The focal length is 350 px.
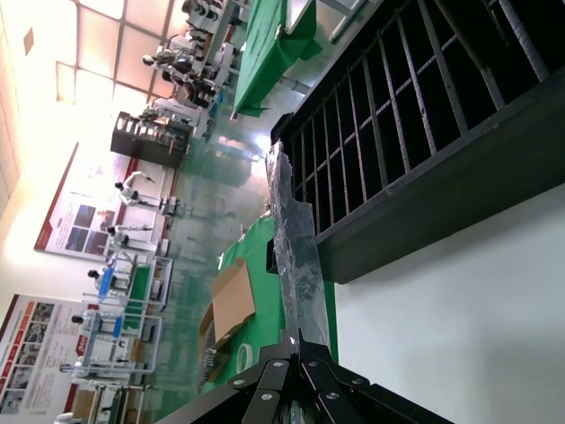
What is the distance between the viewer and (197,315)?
4.466 metres

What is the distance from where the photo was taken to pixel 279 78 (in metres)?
1.792

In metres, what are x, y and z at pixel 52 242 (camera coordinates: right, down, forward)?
(-4.616, 0.604, 6.955)

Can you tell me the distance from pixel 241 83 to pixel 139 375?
580.0 cm

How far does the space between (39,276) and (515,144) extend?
813.9cm

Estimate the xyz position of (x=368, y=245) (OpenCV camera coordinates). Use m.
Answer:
(0.127, 0.049, 0.521)

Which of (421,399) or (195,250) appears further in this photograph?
(195,250)

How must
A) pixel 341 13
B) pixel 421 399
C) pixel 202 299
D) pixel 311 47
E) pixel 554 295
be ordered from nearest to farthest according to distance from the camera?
pixel 554 295, pixel 421 399, pixel 311 47, pixel 341 13, pixel 202 299

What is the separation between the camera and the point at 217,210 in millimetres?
4814

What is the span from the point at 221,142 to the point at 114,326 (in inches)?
145.12

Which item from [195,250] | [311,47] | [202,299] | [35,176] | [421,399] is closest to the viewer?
[421,399]

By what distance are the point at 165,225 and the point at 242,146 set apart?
4.197 metres

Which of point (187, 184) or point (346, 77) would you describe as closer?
point (346, 77)

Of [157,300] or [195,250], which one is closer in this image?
[195,250]

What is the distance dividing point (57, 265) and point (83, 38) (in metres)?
4.474

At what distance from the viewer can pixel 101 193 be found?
761.8 cm

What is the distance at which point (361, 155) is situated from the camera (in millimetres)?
522

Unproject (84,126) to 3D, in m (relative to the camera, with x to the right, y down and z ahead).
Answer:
(-4.526, -1.965, 7.949)

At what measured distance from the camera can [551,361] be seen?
1.173 ft

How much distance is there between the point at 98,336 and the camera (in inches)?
235.28

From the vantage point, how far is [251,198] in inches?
146.23

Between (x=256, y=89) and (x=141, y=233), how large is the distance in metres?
6.411

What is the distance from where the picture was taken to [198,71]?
5.389 m
